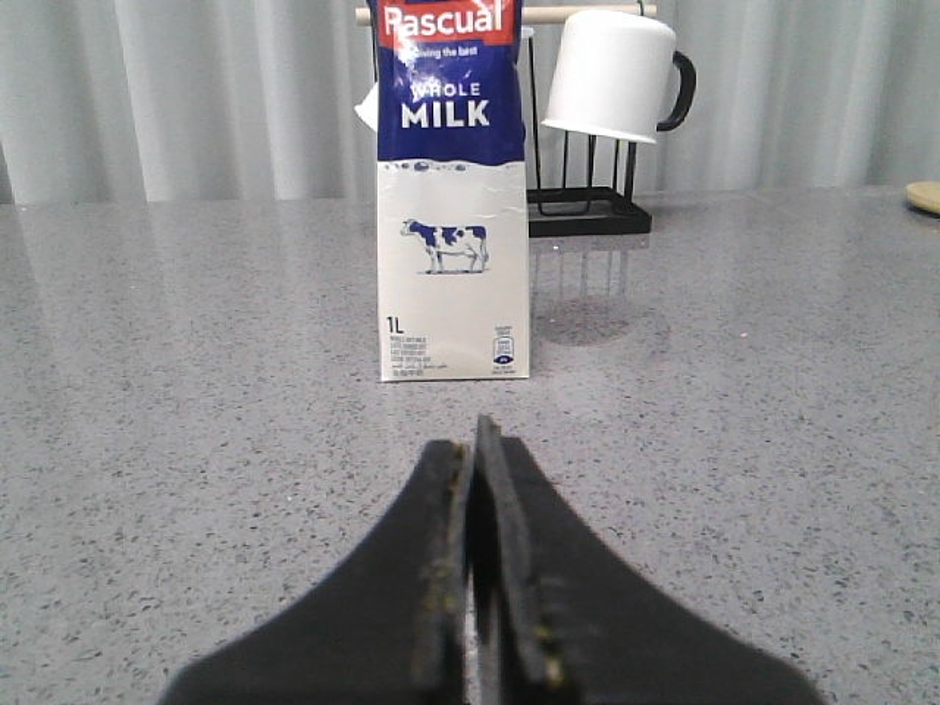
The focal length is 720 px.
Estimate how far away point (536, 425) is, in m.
0.317
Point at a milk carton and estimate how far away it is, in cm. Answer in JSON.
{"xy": [451, 132], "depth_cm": 30.3}
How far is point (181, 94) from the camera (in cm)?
73.3
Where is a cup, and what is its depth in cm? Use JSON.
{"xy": [619, 58], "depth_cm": 53.3}
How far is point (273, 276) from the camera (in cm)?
51.7
